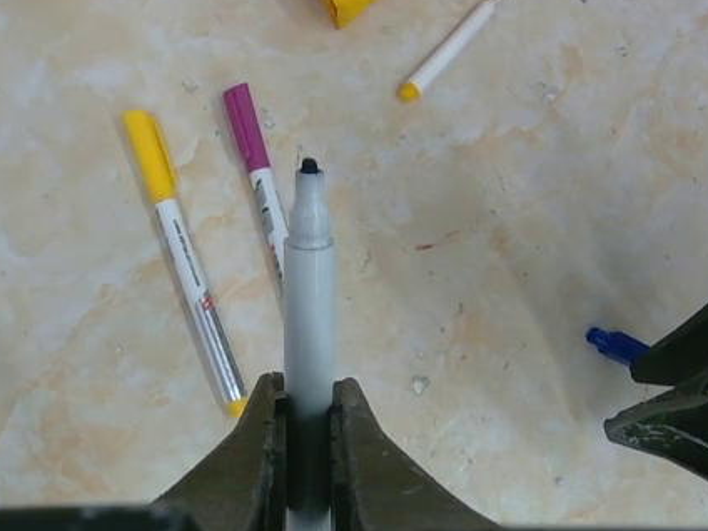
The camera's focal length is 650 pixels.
Question: Is it point (30, 316) or point (660, 279) that's closer to the camera?
Answer: Point (30, 316)

Question: Determine whether point (401, 34) or point (319, 376) is closer to the camera.
Answer: Point (319, 376)

Question: Of the two, point (523, 50) and point (341, 436), which one is farther back?
Answer: Point (523, 50)

Question: Estimate the camera's range to point (687, 40). Measure in centimetres. Round it.
Answer: Roughly 40 cm

Question: How much is the distance from point (30, 316) to point (687, 40) in centimetres? Round it.
Answer: Roughly 39 cm

Question: Please determine how far apart point (523, 50) and point (401, 34) are. Measure in centimetres. Round it.
Answer: Roughly 7 cm

